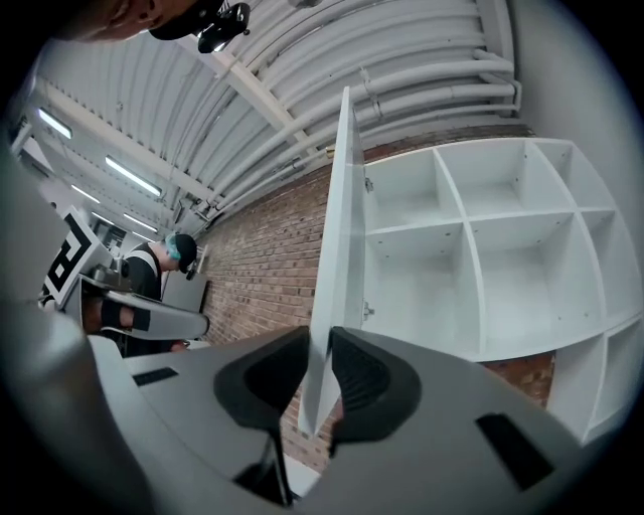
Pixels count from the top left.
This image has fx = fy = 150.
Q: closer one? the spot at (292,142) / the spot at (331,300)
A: spot at (331,300)
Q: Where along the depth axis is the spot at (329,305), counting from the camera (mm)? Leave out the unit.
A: 110
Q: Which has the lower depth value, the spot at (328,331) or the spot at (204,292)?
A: spot at (328,331)
